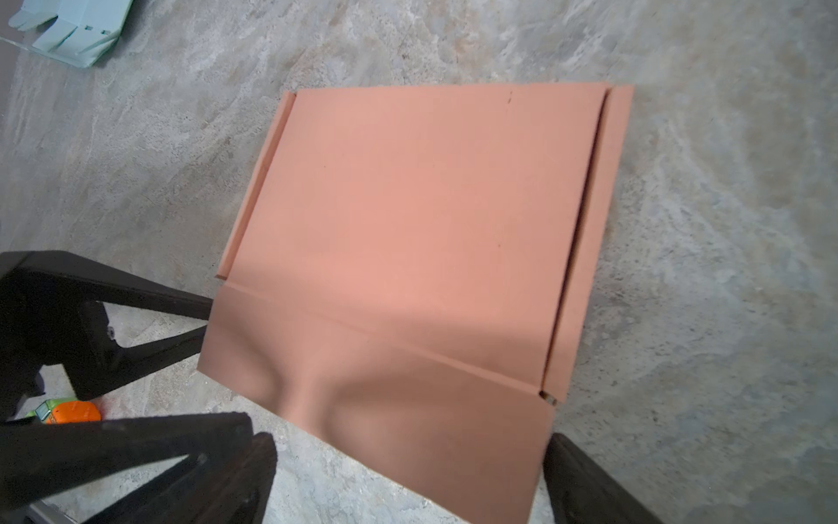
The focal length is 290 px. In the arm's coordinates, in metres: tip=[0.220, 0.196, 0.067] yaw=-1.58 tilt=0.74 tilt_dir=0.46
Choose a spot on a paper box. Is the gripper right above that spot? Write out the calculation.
Paper box: at (408, 263)
Spot straight below the gripper: (404, 446)
Error right in the picture ≈ -0.001 m
Error up in the picture ≈ 0.060 m
Picture right, in the arm's axes = (cos(yaw), sin(yaw)) = (cos(-1.58), sin(-1.58)) = (-0.009, -1.000)
Picture up, in the arm's axes = (-sin(yaw), cos(yaw)) = (1.000, -0.009)
Move = error right × picture right + error up × picture up = -0.001 × (-0.009, -1.000) + 0.060 × (1.000, -0.009) = (0.060, 0.000) m
Target = tip + move = (0.220, 0.196) + (0.060, 0.000) = (0.280, 0.196) m
Length of the move = √(0.060² + 0.000²) = 0.060 m
Lined up (within 0.02 m)? 0.060 ≥ 0.02, so no
